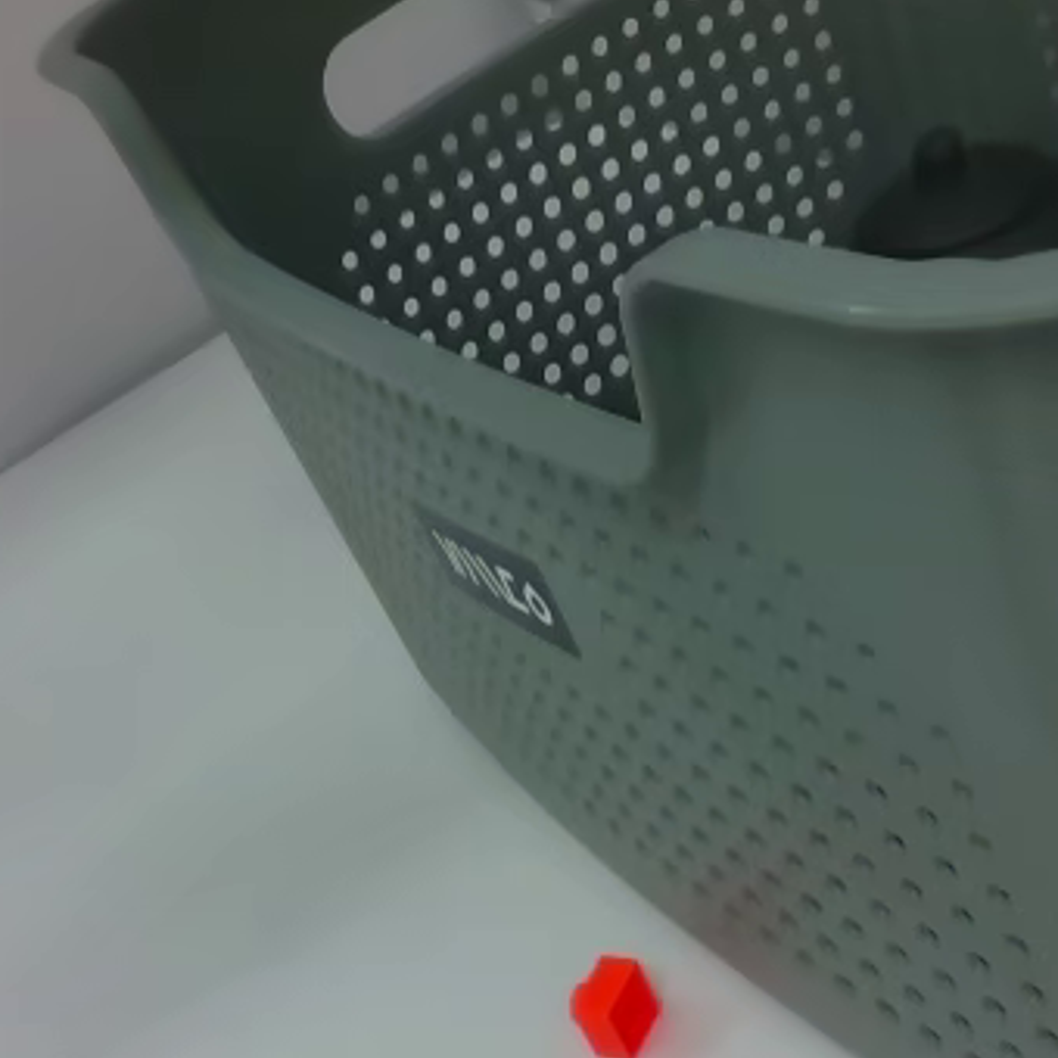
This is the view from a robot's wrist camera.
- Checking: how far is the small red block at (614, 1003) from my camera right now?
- 38.5 centimeters
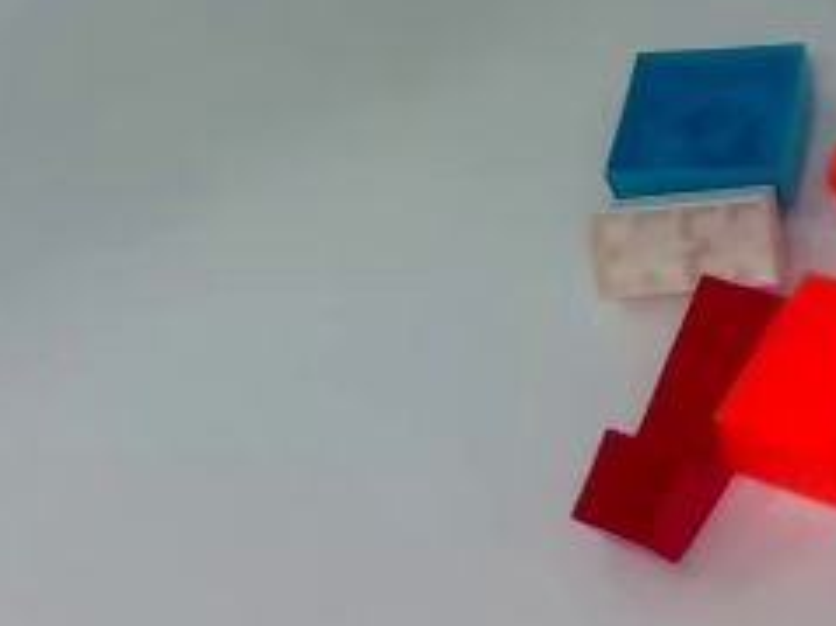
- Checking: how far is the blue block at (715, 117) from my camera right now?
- 38.2 centimeters
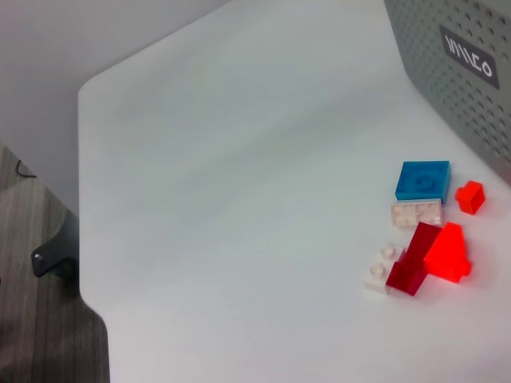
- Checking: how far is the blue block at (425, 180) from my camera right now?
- 38.4 centimeters
